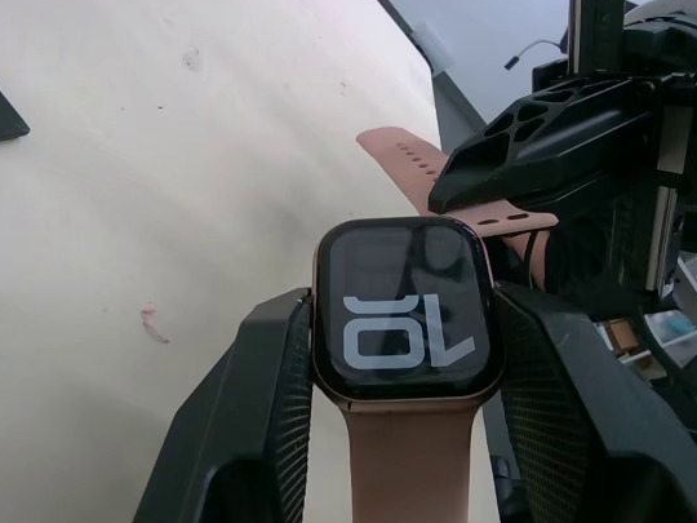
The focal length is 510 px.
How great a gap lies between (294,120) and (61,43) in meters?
0.12

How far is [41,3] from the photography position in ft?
0.55

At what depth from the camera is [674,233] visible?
140mm

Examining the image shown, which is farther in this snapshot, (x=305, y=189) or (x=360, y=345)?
(x=305, y=189)

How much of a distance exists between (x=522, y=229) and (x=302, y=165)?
14.5 cm

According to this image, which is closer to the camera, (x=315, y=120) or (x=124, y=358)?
(x=124, y=358)

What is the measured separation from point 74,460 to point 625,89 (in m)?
0.15

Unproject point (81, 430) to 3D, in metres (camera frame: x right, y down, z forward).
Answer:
(-0.058, 0.037, 0.112)

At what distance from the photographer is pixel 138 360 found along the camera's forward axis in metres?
0.13

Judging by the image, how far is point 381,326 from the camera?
0.09 metres

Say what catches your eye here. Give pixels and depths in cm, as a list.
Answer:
- watch (408,310): 9.1 cm

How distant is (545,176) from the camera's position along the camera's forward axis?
0.366ft

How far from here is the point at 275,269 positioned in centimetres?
19.1

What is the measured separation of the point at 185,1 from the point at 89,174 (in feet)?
0.45

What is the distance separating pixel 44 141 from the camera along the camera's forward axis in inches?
5.56

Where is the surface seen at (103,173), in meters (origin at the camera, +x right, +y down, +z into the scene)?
(-0.072, -0.026, 0.152)

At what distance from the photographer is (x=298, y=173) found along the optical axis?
0.24 meters

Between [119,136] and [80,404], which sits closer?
[80,404]
